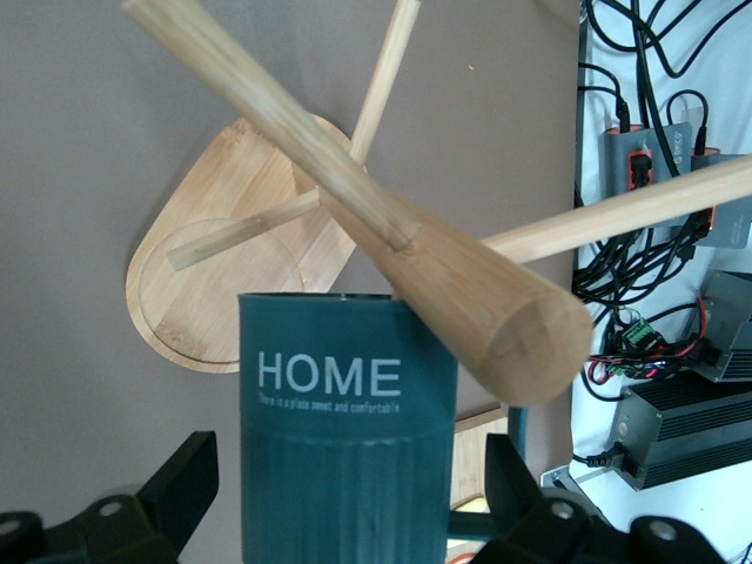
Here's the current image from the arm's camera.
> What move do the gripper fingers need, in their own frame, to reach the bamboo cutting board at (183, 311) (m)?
left: 0.140, up: 0.027, forward: 0.186
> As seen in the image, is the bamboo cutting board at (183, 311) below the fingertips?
no
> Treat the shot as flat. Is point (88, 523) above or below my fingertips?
below
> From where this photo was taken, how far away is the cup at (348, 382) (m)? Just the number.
0.128
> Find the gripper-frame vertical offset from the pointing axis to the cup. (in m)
up: 0.039
